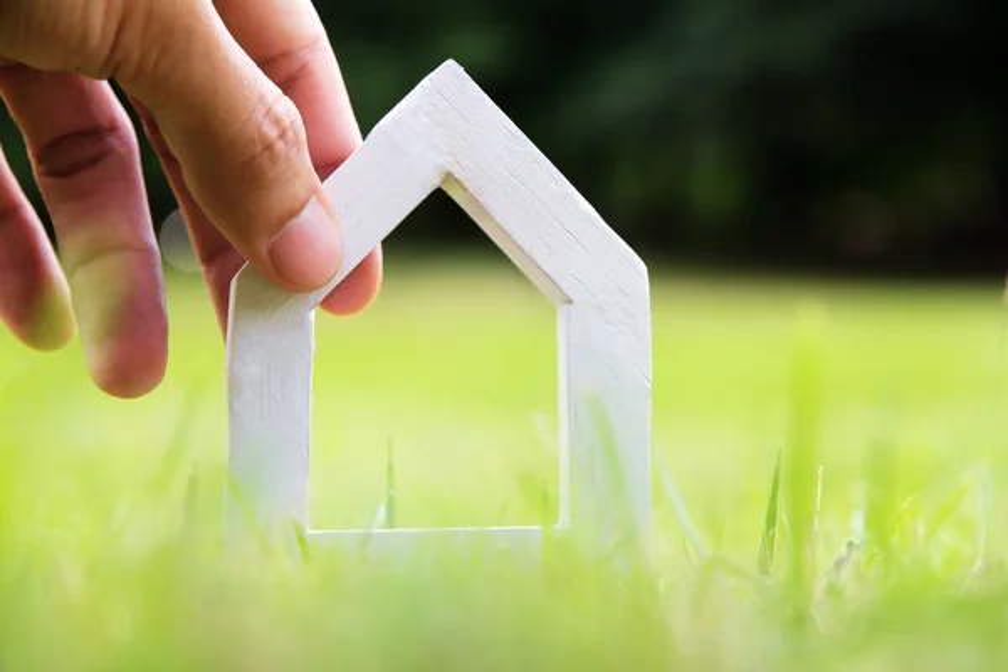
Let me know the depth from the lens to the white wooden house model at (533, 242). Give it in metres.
Its depth is about 0.354 m.
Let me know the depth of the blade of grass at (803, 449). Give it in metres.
Its depth is about 0.312 m.
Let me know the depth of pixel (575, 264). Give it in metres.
Its depth is about 0.356 m.
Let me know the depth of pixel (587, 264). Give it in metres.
Its depth is about 0.356 m.
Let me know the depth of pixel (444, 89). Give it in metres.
Its depth is about 0.353 m.
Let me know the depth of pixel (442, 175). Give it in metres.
Its depth is about 0.353 m.
